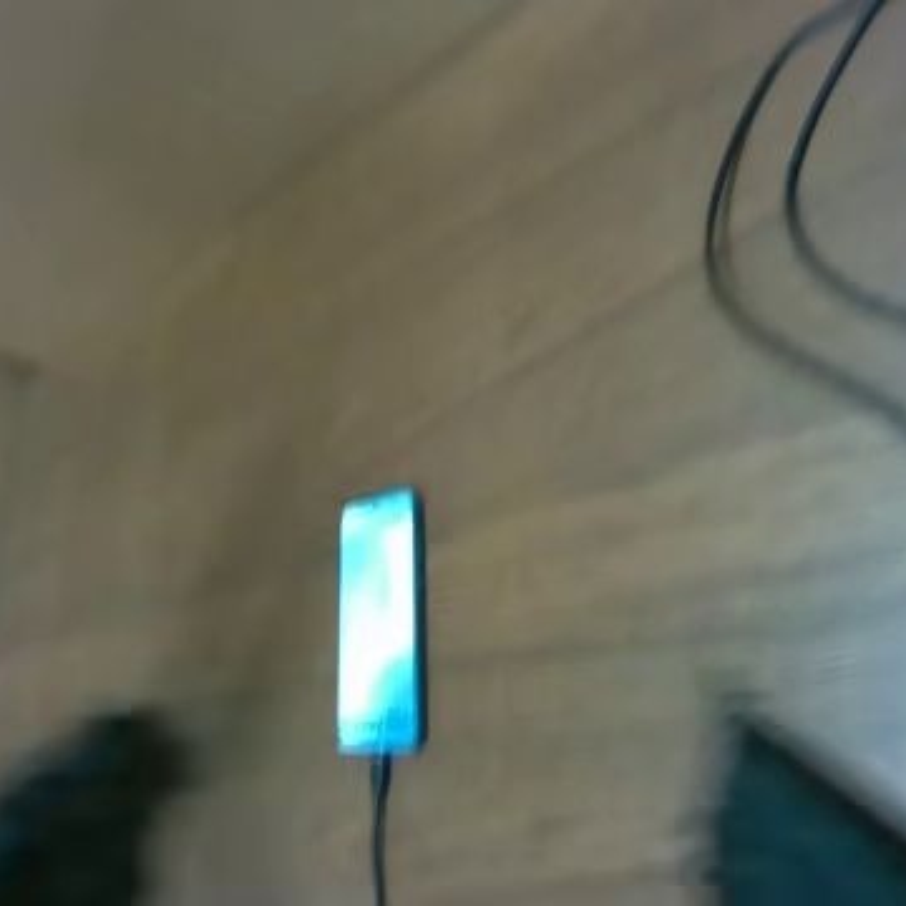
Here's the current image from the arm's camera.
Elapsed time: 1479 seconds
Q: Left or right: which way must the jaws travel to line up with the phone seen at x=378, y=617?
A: left
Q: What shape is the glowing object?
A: It is a tall, narrow rectangle with slightly rounded corners.
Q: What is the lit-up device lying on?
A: A brown, wood-like surface
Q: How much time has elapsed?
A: 1479 seconds
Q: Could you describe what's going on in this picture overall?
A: A phone with a bright bluish screen has a dark cable plugged into its lower end and rests on a brownish, wood-like surface. More dark cable curves across the upper right, and blurry dark shapes poke in at the two bottom corners. The whole picture is rather soft and blurred.
